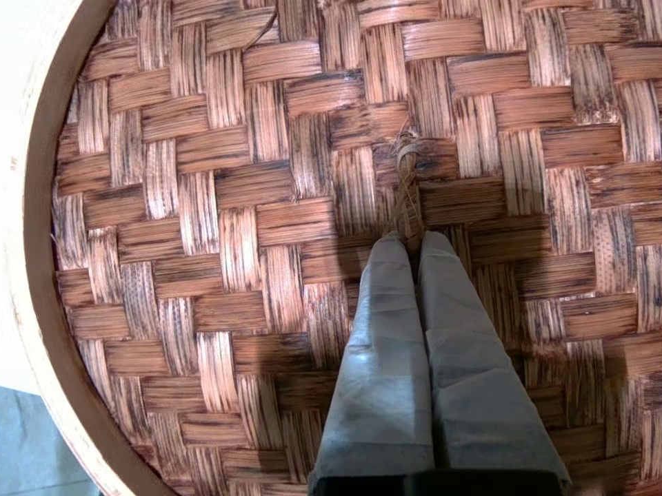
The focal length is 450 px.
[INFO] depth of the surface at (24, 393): 250 mm
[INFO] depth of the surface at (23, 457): 254 mm
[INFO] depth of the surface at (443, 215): 140 mm
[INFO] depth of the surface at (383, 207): 143 mm
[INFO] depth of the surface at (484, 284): 139 mm
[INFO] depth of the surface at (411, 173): 139 mm
